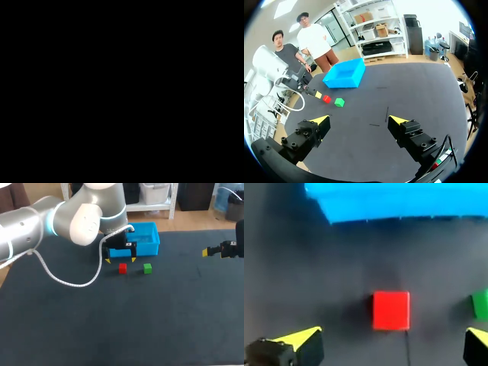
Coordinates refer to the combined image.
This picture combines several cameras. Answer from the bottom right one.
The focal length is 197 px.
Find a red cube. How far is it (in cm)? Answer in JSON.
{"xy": [392, 309], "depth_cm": 15.5}
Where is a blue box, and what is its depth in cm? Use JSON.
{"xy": [337, 200], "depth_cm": 15.0}
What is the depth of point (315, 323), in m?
0.17
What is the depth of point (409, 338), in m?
0.18
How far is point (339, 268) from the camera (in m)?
0.19
